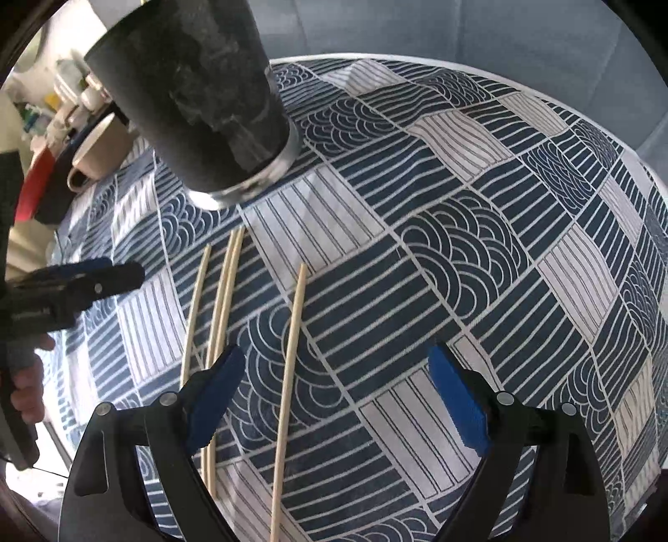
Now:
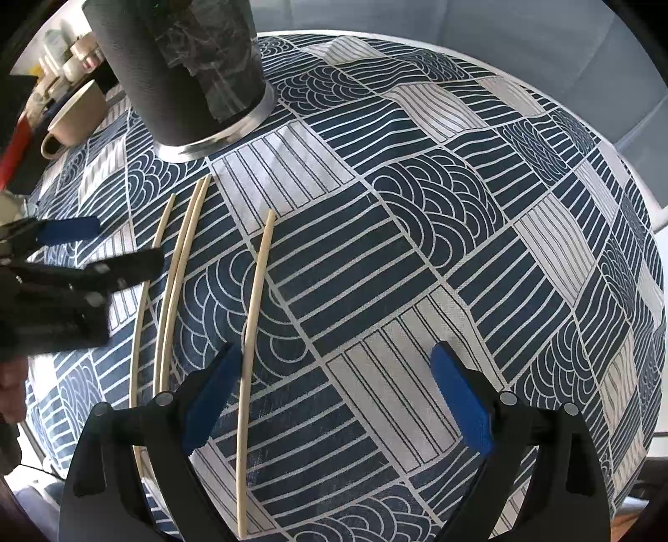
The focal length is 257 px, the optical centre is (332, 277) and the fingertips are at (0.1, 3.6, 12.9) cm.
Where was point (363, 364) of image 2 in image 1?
[391, 408]
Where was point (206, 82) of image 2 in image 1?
[230, 135]
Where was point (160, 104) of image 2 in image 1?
[183, 154]
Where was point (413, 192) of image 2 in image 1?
[440, 242]
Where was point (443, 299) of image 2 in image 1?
[466, 348]
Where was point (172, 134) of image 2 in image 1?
[200, 182]
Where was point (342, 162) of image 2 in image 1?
[372, 212]
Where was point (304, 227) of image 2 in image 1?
[338, 283]
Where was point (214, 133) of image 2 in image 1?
[244, 180]
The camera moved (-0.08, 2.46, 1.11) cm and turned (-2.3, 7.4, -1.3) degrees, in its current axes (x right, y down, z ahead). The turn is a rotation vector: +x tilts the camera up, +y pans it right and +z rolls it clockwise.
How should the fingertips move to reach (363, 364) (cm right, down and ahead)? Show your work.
Same point in image 1: (391, 408)
Lens distortion: too large to triangulate
Estimated depth ~ 11.6 cm
Right of the camera ~ 1.4 cm
Down from the camera ~ 4.1 cm
Offset = (right, down, depth) - fingertips = (1.4, 4.1, 11.6) - (0.1, 3.6, 12.9) = (1.3, 0.5, -1.3) cm
Between the fingers? yes
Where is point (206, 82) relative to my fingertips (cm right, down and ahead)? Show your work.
Same point in image 1: (230, 135)
Lens distortion: too large to triangulate
Estimated depth ~ 11.0 cm
Right of the camera ~ -7.8 cm
Down from the camera ~ -12.1 cm
Offset = (right, down, depth) - fingertips = (-7.8, -12.1, 11.0) - (0.1, 3.6, 12.9) = (-7.9, -15.7, -1.9) cm
Between the fingers? no
